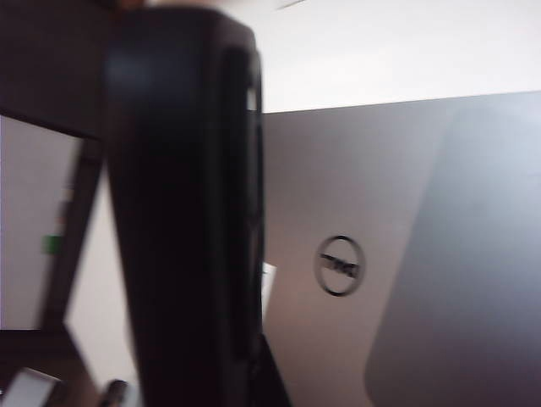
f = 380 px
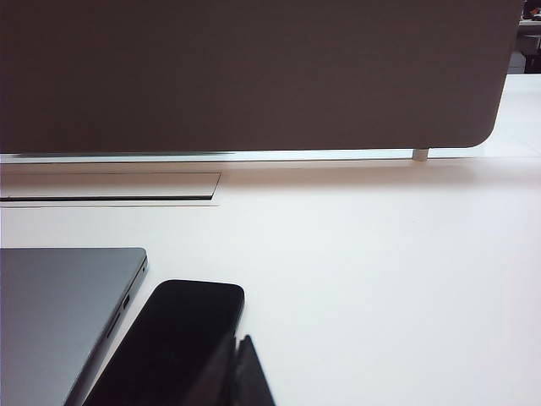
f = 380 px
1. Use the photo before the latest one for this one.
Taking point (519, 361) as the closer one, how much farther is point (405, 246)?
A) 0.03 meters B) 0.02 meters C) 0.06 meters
C
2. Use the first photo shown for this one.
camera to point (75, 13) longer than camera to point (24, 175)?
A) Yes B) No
A
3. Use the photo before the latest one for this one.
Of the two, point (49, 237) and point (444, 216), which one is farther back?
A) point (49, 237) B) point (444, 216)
A
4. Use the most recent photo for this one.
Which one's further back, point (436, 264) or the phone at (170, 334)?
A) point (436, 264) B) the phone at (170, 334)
A
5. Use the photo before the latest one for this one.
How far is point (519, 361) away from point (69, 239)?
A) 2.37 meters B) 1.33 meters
A
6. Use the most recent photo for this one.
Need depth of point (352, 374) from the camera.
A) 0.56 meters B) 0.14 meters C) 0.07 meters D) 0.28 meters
D
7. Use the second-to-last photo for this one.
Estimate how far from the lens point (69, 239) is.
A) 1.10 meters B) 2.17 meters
B
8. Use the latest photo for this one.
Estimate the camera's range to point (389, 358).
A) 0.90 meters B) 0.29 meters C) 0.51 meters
B
